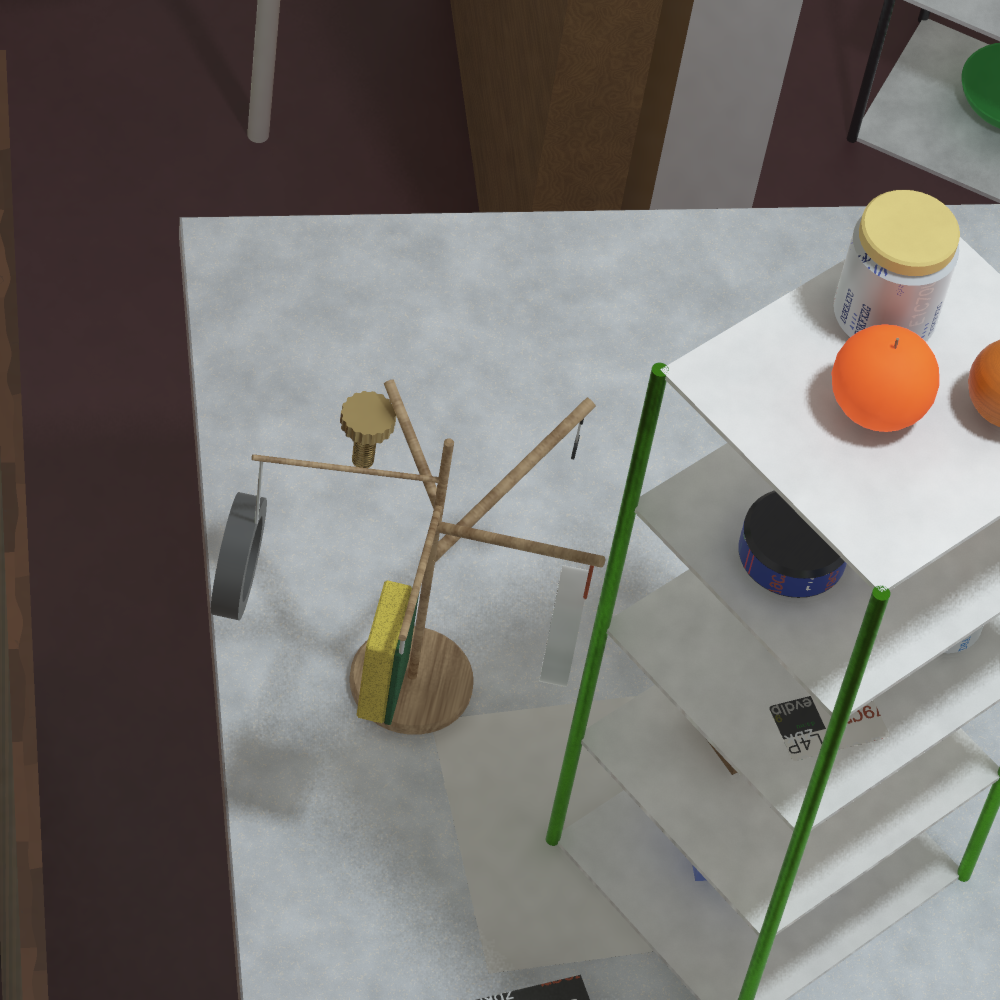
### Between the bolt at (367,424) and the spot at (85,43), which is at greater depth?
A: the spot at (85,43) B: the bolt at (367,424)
A

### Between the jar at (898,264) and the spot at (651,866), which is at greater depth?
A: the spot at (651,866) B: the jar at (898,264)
A

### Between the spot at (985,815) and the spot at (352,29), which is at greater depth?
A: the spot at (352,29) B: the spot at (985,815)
A

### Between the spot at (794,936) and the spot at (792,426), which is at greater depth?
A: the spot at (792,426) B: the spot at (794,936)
B

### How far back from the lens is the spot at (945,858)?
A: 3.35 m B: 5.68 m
A

